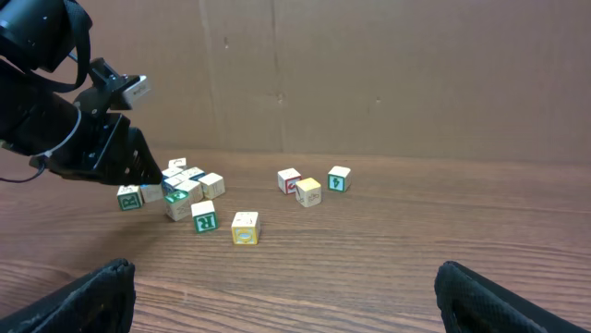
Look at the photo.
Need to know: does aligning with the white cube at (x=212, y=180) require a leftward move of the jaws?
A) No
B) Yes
B) Yes
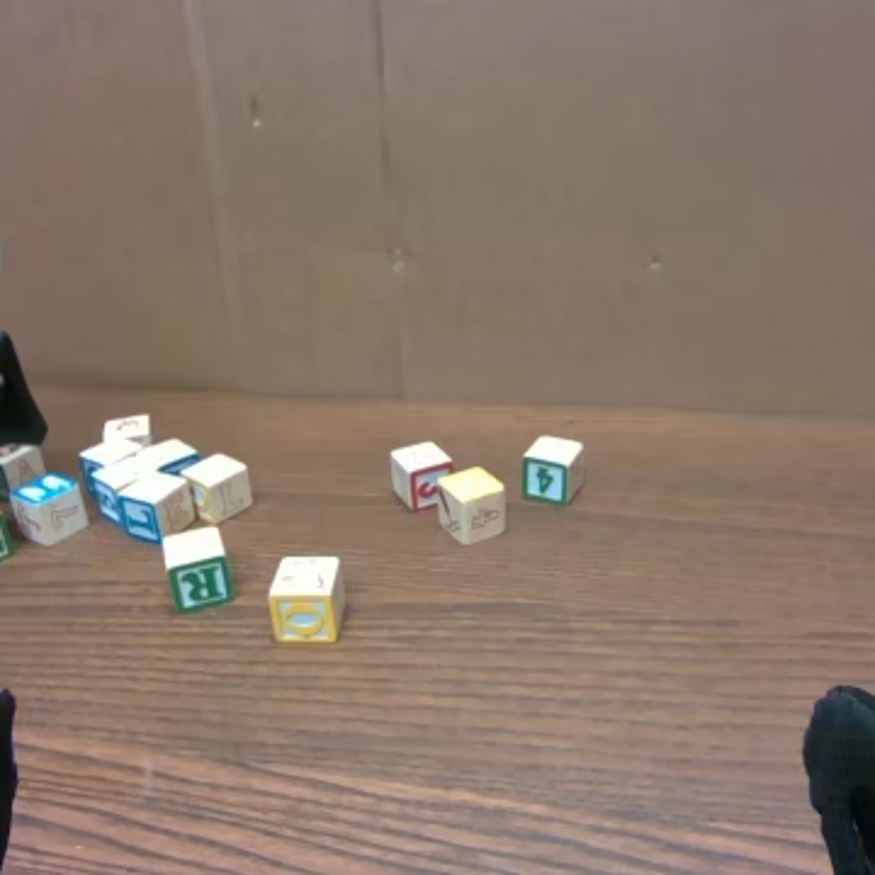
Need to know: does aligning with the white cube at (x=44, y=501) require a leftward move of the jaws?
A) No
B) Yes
B) Yes
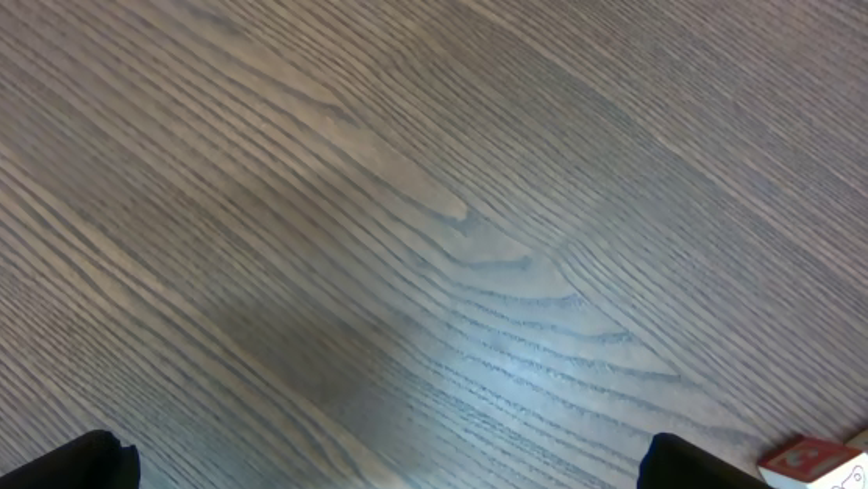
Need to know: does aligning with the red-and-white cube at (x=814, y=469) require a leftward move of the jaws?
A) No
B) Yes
A) No
